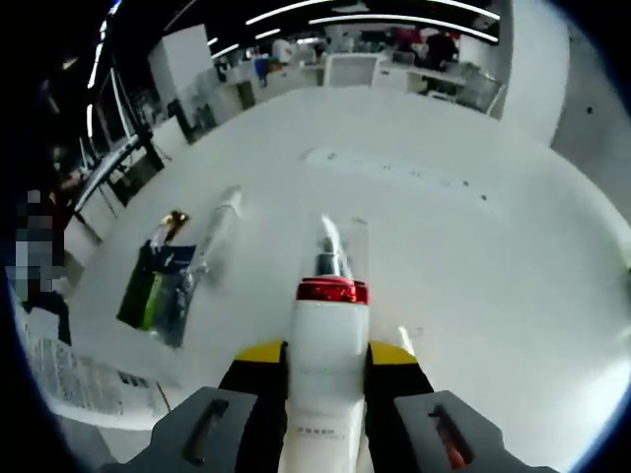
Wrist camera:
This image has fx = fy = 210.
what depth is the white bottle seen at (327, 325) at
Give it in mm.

88 mm

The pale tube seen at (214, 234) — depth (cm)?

18.4 cm

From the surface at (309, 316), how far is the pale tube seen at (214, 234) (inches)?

5.8 in

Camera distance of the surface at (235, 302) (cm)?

17.0 cm

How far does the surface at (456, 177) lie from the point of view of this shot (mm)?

243 mm

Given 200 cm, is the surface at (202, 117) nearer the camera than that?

No

